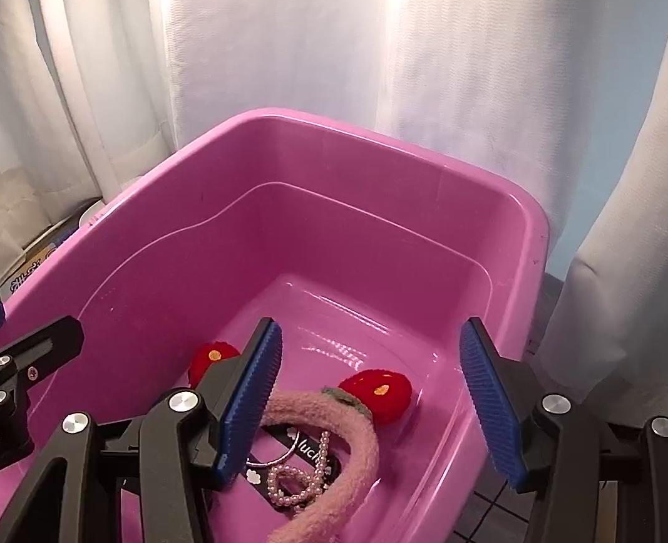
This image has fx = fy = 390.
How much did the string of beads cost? The photo can't tell me that.
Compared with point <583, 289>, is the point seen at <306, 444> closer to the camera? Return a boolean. False
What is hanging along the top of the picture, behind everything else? It is a pale, sheer white curtain.
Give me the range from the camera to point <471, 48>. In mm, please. About 177 mm
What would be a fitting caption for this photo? A robot gripper reaches over a pink tub holding a fuzzy headband and a few small accessories.
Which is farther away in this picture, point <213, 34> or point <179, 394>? Point <213, 34>
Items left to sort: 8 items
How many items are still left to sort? There are 8 items left to sort.
